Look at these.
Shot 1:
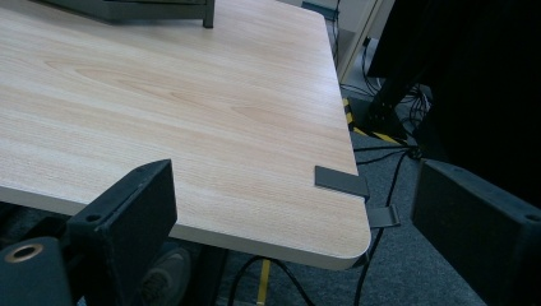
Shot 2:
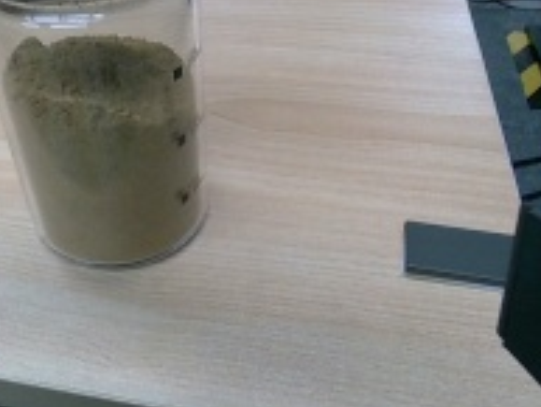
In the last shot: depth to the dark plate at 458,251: 27 centimeters
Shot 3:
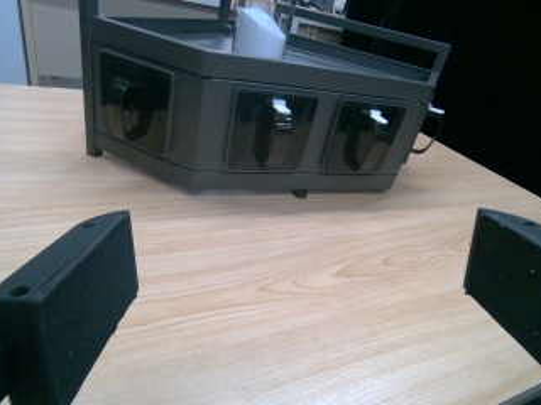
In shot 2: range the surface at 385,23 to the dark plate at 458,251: 20 centimeters
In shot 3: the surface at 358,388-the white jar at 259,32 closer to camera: The surface at 358,388
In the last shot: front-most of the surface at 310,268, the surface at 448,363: The surface at 448,363
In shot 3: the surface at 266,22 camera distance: 42 centimeters
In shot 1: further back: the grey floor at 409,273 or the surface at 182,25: The grey floor at 409,273
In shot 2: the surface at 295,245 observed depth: 26 centimeters
